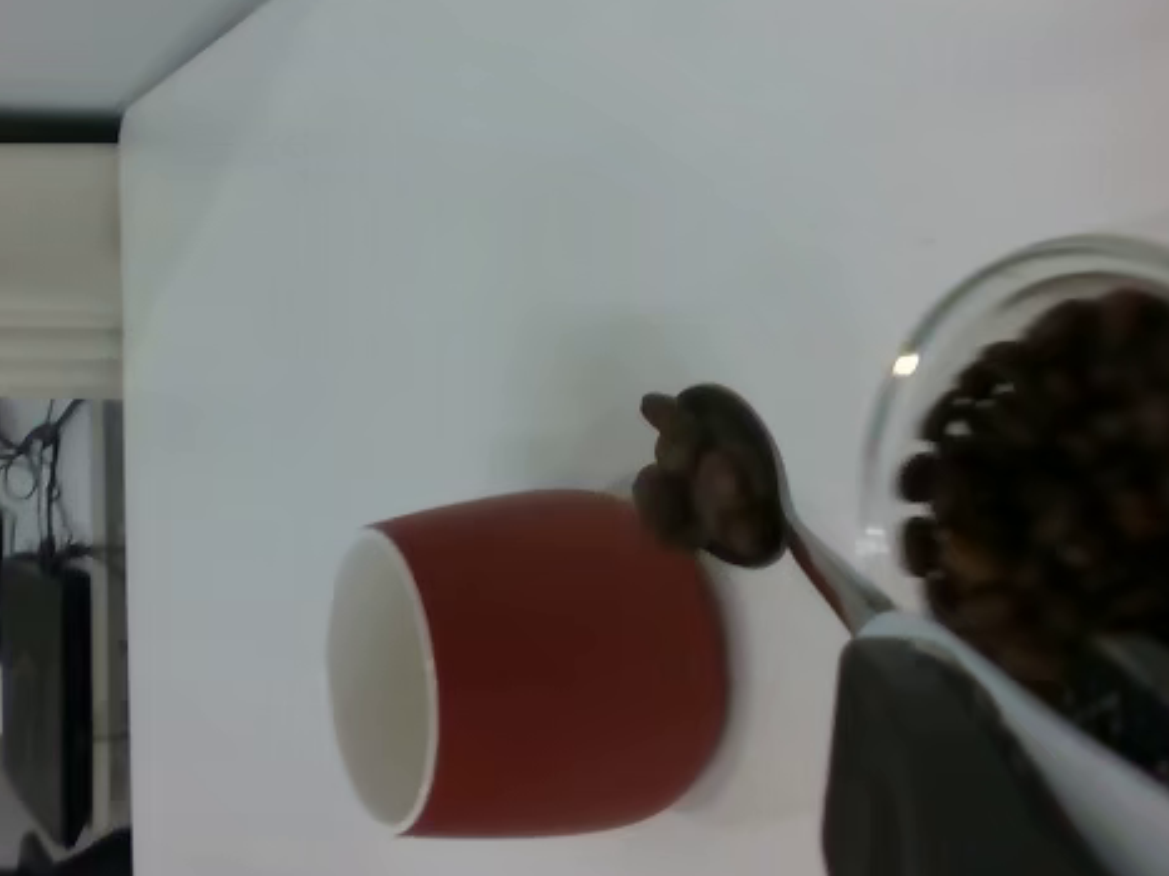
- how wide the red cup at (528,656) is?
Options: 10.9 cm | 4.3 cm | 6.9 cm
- 10.9 cm
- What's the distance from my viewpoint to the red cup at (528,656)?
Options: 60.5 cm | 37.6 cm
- 37.6 cm
